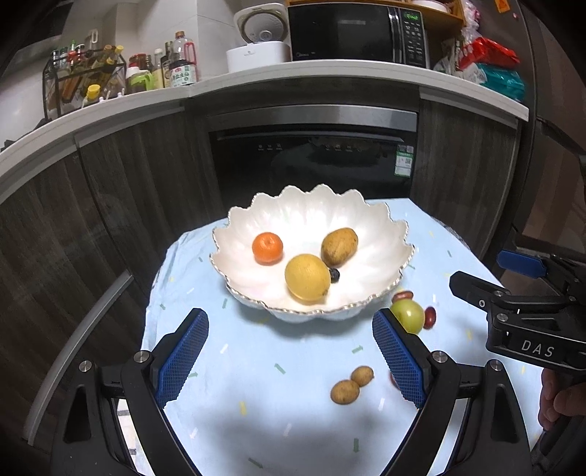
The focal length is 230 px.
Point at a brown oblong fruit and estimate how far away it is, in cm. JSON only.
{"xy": [339, 246], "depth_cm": 32.3}
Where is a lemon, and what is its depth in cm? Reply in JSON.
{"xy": [306, 276], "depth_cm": 26.0}
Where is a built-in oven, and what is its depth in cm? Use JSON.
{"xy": [314, 161], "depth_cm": 57.2}
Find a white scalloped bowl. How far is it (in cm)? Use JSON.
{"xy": [381, 234], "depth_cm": 34.5}
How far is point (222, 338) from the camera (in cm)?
25.2
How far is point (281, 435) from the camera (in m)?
0.159
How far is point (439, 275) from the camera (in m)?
0.301
